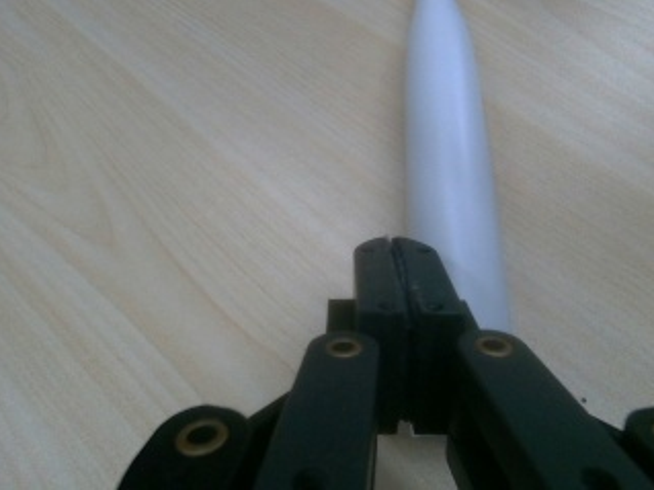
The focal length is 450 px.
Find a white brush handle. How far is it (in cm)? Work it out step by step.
Pixel: (452, 177)
Edges: (408, 170), (489, 161)
Size in pixels = √((489 - 408)² + (170 - 161)²) = 81 px
Physical size ≈ 2.6 cm
Depth = focal length × physical size / size in pixels = 450 × 2.6 / 81 = 14.4 cm
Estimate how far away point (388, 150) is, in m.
0.16
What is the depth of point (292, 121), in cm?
16.5
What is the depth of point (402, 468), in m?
0.11
